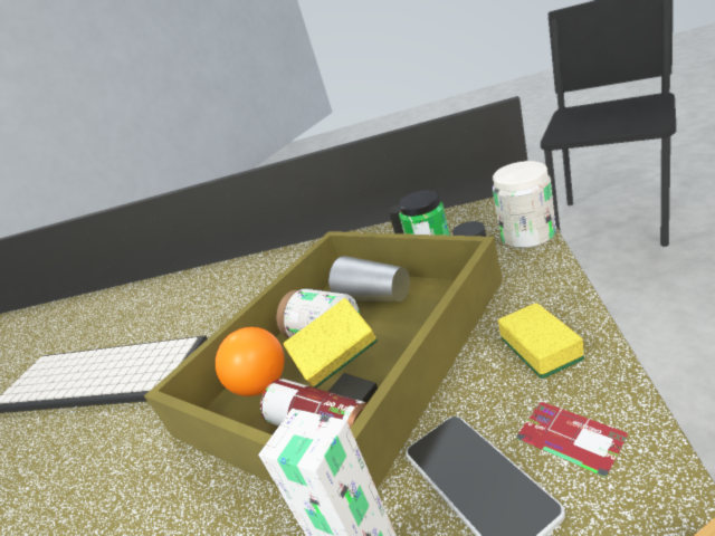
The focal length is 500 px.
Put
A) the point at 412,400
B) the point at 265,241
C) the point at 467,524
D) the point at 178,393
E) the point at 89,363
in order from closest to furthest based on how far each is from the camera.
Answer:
1. the point at 467,524
2. the point at 412,400
3. the point at 178,393
4. the point at 89,363
5. the point at 265,241

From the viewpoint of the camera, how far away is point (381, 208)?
1071mm

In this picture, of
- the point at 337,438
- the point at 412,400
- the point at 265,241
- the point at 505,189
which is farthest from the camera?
the point at 265,241

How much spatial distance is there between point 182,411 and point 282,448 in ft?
0.934

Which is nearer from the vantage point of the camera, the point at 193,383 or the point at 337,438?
the point at 337,438

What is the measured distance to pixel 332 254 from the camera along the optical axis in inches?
33.84

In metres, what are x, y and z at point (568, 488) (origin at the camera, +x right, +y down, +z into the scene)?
(0.185, 0.193, 0.435)

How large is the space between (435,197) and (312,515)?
538 millimetres

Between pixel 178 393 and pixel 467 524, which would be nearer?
pixel 467 524

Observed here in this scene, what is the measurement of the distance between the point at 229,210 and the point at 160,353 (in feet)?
1.320

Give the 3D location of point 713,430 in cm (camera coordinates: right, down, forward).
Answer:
(87.1, 39.8, 121.6)

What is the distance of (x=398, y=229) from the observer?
0.890 m

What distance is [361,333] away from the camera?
56.0 centimetres

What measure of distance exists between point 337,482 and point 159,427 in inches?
17.24

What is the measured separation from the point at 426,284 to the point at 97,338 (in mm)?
634

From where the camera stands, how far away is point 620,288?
175.0cm

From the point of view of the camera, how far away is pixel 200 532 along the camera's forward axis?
1.666 feet

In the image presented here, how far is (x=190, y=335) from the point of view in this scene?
852mm

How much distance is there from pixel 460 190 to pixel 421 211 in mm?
308

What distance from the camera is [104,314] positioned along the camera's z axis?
1.028 metres

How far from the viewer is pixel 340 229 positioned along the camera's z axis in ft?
3.622

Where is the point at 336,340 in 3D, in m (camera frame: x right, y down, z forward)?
(-0.023, 0.082, 0.565)
